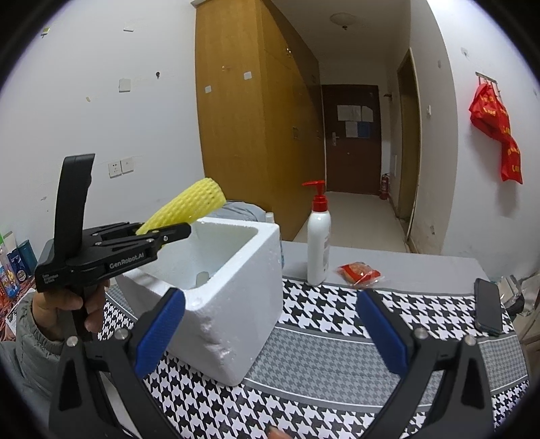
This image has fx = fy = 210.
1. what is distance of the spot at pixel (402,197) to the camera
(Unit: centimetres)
Roughly 232.3 centimetres.
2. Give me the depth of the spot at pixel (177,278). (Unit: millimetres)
Roughly 313 millimetres.
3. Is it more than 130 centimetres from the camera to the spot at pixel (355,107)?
Yes.
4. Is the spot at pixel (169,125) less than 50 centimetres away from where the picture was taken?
No.
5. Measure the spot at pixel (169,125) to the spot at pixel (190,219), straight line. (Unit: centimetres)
Roughly 137.6 centimetres.
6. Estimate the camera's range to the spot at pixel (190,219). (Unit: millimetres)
Roughly 226 millimetres.
